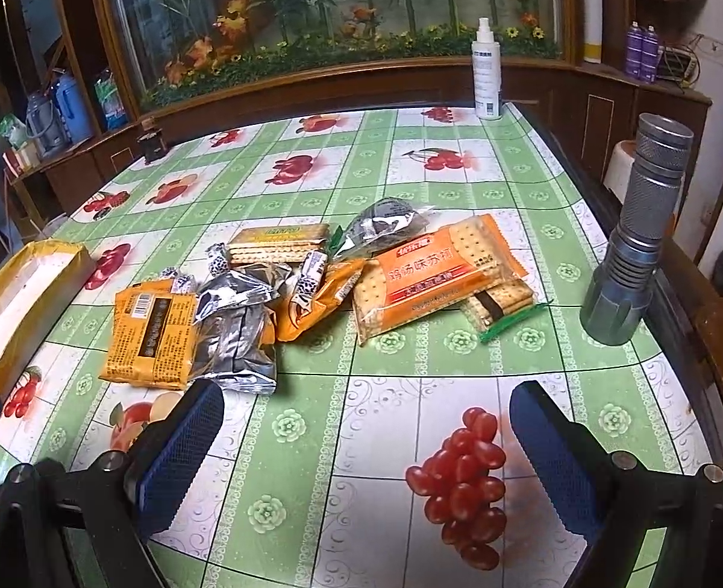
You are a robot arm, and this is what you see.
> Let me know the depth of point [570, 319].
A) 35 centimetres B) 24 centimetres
B
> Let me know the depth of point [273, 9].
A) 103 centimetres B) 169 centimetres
A
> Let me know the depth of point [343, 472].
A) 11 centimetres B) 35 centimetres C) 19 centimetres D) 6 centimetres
C
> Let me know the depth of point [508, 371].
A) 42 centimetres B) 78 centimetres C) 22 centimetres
C
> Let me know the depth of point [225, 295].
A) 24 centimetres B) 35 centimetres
A
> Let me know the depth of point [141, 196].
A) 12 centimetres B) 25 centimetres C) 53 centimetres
C
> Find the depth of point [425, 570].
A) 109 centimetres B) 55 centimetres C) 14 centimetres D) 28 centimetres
C
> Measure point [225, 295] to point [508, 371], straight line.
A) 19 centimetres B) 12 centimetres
A
